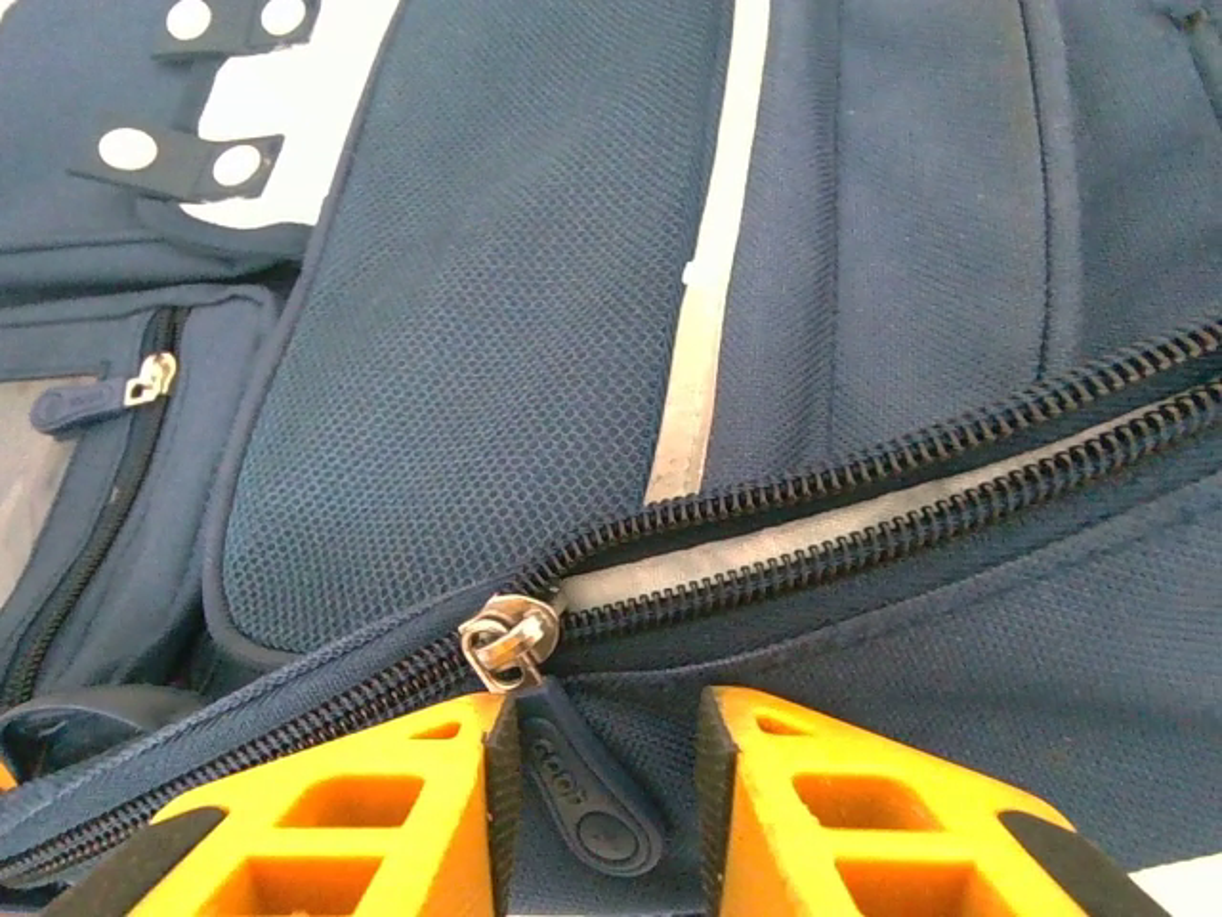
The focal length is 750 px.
> Where along the depth axis is the metal slider, counting from the camera? Use cm. Say it as you would aloud.
Nine centimetres.
> Teleop here, how wide is the metal slider so I can set the jaws? Use cm. Say it as you would aloud.
One centimetre.
